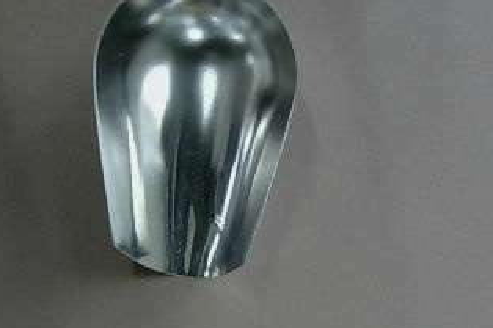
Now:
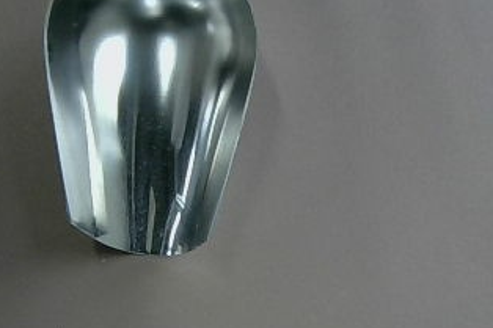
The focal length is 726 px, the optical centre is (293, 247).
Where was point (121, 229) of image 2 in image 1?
[160, 251]
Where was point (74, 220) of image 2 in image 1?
[116, 242]
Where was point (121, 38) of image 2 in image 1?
[166, 68]
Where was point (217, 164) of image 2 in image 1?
[256, 189]
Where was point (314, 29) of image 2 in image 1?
[350, 60]
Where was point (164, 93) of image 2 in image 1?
[205, 120]
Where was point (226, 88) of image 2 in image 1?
[266, 117]
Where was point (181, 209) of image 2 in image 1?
[219, 231]
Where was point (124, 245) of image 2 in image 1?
[163, 267]
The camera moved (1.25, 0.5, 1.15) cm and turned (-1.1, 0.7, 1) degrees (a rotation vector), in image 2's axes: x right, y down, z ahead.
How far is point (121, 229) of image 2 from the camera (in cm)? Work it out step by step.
Same point in image 1: (160, 251)
Lens distortion: small
Without the rotation = (160, 251) rotated by (1.1, -0.7, -1) degrees = (151, 239)
Parallax in x = 151 - 121 = 30 px
Pixels from centre = 151 - 293 = -142 px
Depth = (focal length * move right - pixels from centre * move ahead) / parallax = (726 * 1.25 - (-142) * 1.15) / 30 = (907.5 - (-163.3)) / 30 = 1070.8 / 30 = 35.7 cm
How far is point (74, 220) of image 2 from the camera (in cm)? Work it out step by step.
Same point in image 1: (116, 242)
Lens distortion: small
Without the rotation = (116, 242) rotated by (1.1, -0.7, -1) degrees = (106, 231)
Parallax in x = 106 - 74 = 32 px
Pixels from centre = 106 - 293 = -187 px
Depth = (focal length * move right - pixels from centre * move ahead) / parallax = (726 * 1.25 - (-187) * 1.15) / 32 = (907.5 - (-215.05)) / 32 = 1122.55 / 32 = 35.1 cm
